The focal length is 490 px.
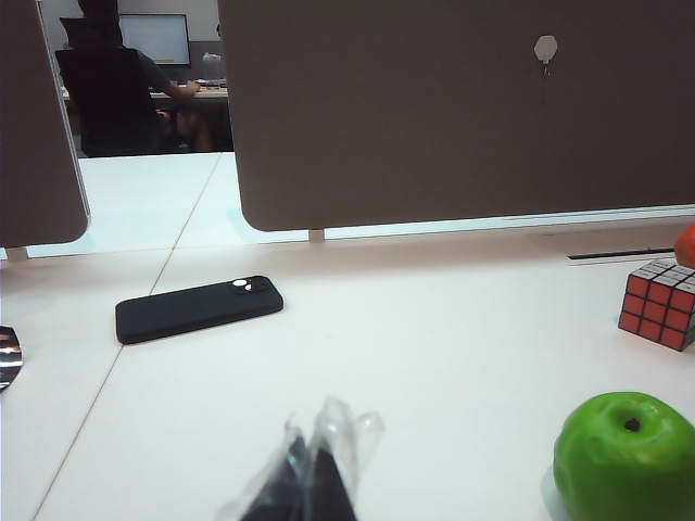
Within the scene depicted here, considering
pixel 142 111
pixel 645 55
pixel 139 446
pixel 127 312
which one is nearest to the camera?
pixel 139 446

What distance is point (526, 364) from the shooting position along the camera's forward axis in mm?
427

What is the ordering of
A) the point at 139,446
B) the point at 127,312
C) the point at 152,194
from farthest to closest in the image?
the point at 152,194 → the point at 127,312 → the point at 139,446

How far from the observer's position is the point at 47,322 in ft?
1.66

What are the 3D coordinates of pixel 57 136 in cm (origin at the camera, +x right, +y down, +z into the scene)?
(-35.3, -14.8, 58.3)

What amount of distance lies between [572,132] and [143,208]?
27.59 inches

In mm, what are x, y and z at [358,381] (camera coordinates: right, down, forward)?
(2, 99, 408)

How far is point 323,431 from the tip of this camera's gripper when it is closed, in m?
0.28

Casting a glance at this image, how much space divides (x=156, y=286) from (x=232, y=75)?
0.877 ft

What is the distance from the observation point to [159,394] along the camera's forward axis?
39.7 centimetres

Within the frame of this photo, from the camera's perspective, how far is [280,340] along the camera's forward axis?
467 millimetres

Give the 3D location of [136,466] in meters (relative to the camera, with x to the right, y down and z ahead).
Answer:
(-0.146, 0.136, 0.329)

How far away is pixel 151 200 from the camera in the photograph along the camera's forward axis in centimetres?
91.5

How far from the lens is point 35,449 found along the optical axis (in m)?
0.34

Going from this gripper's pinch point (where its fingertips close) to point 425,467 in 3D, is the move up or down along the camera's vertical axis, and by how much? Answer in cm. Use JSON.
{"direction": "down", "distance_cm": 9.7}

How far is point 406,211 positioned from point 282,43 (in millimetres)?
271

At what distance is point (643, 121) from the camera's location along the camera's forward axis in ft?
2.31

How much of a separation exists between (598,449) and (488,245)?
0.45m

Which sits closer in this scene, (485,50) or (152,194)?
(485,50)

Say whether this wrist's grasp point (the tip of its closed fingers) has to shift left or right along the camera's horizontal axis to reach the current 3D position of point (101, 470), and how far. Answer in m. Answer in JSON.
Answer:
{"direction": "left", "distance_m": 0.159}

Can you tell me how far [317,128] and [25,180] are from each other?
1.177 ft

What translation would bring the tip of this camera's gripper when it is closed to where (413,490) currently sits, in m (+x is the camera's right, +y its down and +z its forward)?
(0.044, 0.104, 0.213)

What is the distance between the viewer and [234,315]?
0.50m

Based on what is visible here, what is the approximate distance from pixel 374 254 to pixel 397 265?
0.150 ft

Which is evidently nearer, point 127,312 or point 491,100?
point 127,312

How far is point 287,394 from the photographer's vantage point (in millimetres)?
395

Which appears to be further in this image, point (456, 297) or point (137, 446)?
point (456, 297)
